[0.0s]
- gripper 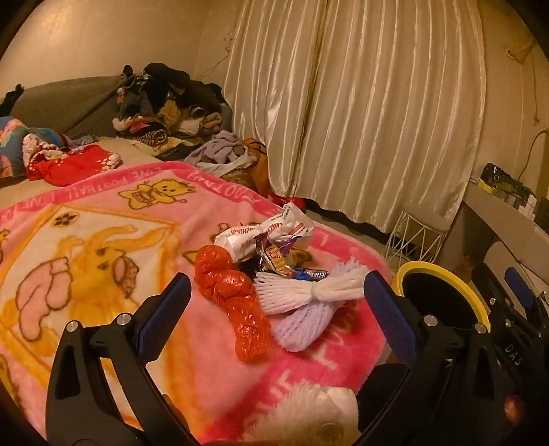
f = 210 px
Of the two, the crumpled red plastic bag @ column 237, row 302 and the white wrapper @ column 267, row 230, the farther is the white wrapper.
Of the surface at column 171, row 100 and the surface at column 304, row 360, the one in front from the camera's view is the surface at column 304, row 360.
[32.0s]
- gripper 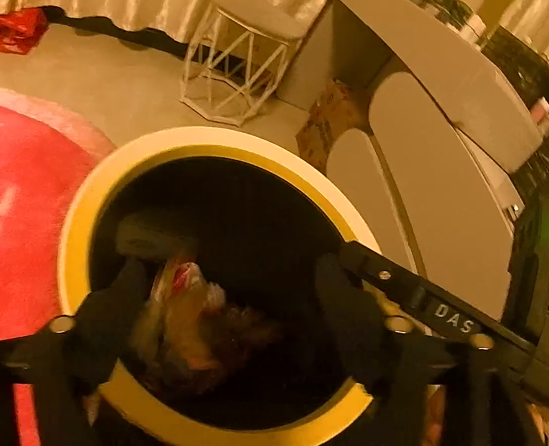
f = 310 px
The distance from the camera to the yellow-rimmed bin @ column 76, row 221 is 159 mm.
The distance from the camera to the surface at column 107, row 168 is 190 mm.
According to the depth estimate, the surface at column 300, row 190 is 310 mm from the camera.
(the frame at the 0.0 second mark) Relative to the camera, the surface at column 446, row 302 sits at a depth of 359 mm.
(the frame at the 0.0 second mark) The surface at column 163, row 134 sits 1393 mm from the camera.
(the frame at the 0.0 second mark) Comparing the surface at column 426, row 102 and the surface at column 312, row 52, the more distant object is the surface at column 312, row 52.
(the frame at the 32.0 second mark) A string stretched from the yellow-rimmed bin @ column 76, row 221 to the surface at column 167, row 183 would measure 107 mm.
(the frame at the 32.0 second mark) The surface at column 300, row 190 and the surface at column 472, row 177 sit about 334 mm from each other.
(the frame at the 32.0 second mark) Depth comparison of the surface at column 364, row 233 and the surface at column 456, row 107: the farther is the surface at column 456, row 107.
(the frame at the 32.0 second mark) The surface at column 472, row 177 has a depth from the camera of 438 mm.
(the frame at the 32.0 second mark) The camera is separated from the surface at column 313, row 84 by 1349 mm.
